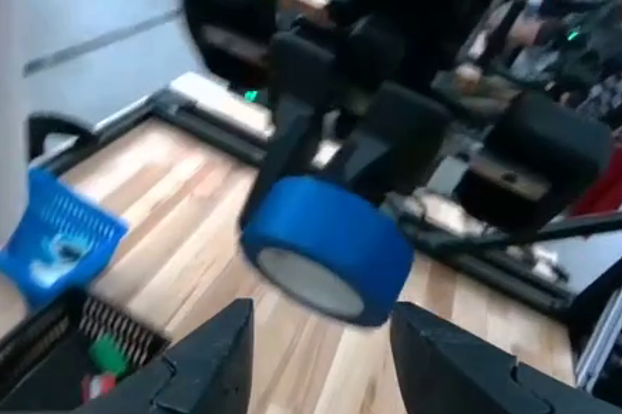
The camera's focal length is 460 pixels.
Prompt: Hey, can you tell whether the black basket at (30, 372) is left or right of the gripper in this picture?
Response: left

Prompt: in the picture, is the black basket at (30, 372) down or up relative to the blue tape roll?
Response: down

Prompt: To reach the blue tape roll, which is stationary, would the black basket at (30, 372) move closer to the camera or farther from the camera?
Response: closer

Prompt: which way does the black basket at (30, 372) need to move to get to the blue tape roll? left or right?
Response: right

